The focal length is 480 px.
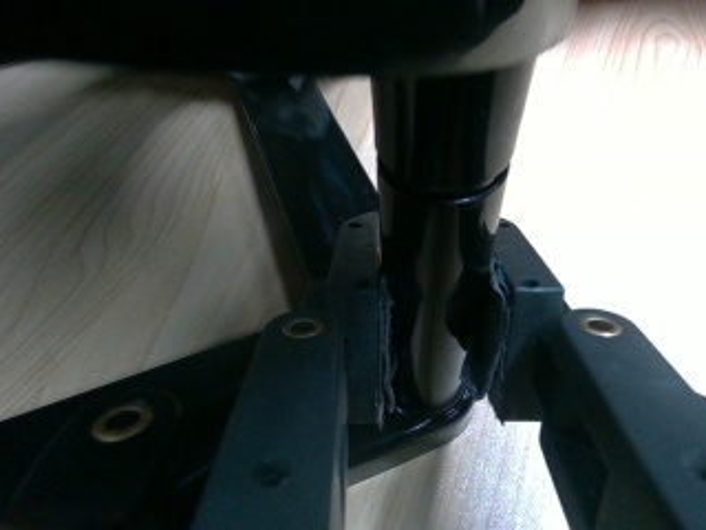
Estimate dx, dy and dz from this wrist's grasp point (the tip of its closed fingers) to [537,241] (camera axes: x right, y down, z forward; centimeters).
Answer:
(3.9, -0.9, 3.6)

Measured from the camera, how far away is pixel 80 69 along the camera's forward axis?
0.728ft

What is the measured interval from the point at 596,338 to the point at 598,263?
8.0 cm

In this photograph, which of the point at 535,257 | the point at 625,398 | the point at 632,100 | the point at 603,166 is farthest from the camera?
the point at 632,100

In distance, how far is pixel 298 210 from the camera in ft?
0.48

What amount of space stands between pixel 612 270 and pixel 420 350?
8.3 centimetres

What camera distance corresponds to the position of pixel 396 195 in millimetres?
71

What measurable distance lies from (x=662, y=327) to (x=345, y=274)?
3.84 inches

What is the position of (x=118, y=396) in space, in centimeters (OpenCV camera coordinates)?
(-3.1, 1.7, 6.6)

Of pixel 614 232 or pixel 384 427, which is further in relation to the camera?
pixel 614 232

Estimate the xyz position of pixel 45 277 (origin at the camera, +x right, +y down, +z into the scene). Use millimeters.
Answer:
(-93, 4, 153)

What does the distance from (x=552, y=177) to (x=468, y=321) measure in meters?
0.10

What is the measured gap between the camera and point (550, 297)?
77 millimetres

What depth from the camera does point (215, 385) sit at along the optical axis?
0.07m

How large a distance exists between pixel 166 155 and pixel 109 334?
2.98 inches

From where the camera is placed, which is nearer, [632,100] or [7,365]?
[7,365]

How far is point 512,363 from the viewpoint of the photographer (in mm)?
82

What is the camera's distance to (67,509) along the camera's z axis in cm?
5.1

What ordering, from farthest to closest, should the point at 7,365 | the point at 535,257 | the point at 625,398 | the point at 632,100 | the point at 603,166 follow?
the point at 632,100, the point at 603,166, the point at 7,365, the point at 535,257, the point at 625,398

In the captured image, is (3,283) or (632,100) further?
(632,100)

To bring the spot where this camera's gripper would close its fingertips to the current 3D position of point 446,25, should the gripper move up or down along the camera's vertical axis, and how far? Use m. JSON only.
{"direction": "up", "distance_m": 0.024}

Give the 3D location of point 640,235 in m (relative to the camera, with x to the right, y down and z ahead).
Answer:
(0.091, -0.009, 0.144)

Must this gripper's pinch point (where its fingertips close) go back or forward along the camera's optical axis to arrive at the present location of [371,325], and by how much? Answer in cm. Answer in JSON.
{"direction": "back", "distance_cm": 3.0}

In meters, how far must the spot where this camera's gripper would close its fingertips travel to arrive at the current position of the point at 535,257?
0.03

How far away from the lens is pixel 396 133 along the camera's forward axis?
0.06m

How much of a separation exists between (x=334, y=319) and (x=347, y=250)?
0.062 ft

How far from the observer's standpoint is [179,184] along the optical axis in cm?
17.5
